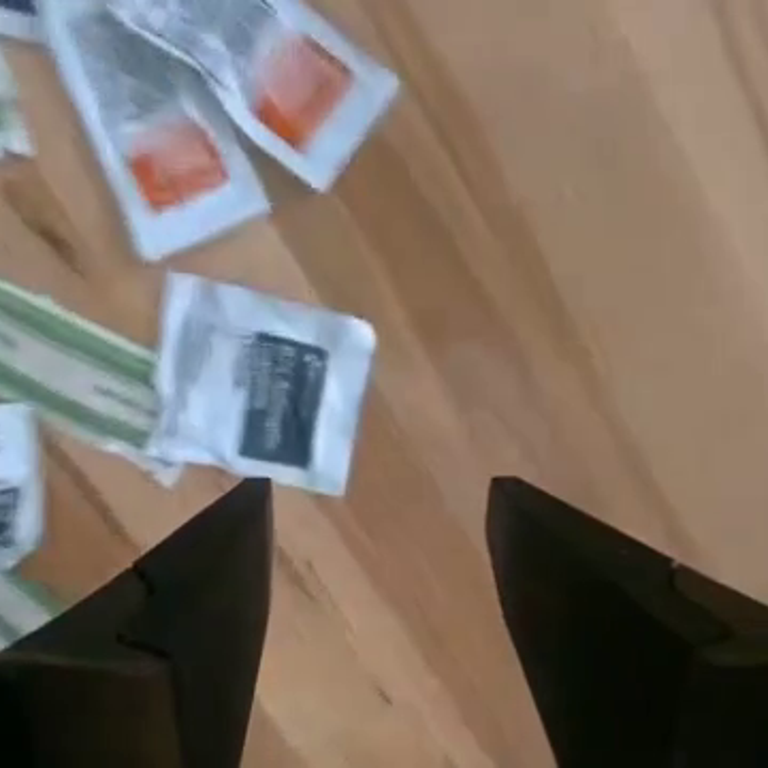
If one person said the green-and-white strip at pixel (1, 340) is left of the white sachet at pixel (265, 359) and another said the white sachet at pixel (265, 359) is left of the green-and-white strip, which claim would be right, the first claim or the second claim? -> The first claim.
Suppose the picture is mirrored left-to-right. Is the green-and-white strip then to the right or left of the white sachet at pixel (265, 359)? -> Right.
